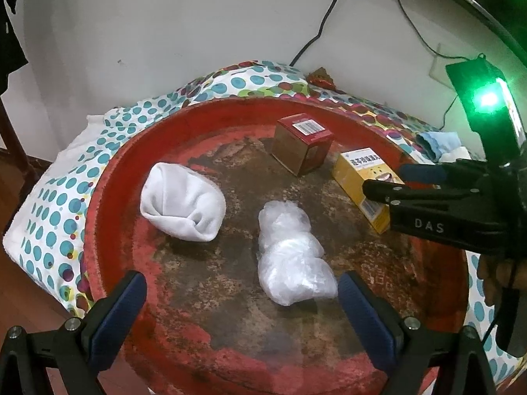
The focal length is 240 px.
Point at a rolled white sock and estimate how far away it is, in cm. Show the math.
Pixel: (183, 206)
Endpoints: (143, 186), (222, 221)
Apparent size = √((222 − 143)² + (221 − 186)²) = 86 px
Real size ≈ 5.7 cm
Distance from the camera = focal length × real size / apparent size = 240 × 5.7 / 86 = 15.9 cm
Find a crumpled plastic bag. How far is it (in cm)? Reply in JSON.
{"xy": [292, 256], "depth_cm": 13.7}
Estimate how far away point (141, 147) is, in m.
0.20
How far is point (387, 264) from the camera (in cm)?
18.0
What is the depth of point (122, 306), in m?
0.08
